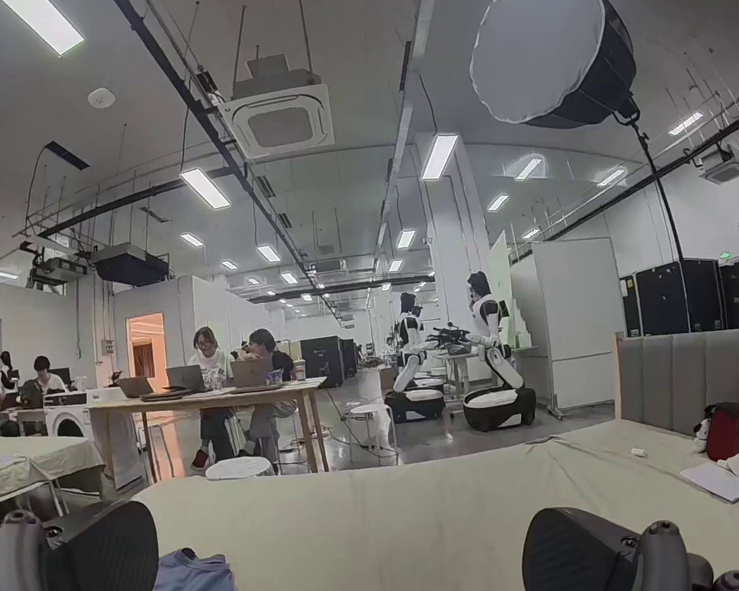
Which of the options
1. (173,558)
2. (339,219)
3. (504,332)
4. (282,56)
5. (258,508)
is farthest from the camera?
(339,219)

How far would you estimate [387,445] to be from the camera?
2.98m

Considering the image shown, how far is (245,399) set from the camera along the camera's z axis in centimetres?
186.8

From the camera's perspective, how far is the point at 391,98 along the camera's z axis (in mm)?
5315

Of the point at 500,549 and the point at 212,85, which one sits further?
the point at 212,85

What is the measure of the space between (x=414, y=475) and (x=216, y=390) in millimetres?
1794

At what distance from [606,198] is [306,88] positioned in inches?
299.87

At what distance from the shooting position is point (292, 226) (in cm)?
842.0

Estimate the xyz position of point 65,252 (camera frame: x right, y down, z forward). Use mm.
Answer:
(-6167, -1194, 5004)

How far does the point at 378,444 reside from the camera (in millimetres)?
2993

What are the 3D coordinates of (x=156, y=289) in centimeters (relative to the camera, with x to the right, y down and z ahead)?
(-474.2, -27.3, 655.8)

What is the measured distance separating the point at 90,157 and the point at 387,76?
18.141ft

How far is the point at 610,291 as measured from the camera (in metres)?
3.06

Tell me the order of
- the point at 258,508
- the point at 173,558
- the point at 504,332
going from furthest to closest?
the point at 504,332 → the point at 258,508 → the point at 173,558

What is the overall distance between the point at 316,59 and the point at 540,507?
18.190 ft

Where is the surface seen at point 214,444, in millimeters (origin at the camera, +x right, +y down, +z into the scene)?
(-1289, 1213, 2390)

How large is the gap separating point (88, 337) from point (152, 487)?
707.2 cm

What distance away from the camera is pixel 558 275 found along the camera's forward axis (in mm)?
3156

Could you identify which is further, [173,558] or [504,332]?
[504,332]

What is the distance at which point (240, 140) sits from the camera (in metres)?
3.22

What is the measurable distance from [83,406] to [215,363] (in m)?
1.22

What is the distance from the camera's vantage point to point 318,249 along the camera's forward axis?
28.916 ft

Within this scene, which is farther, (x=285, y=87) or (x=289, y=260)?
(x=289, y=260)
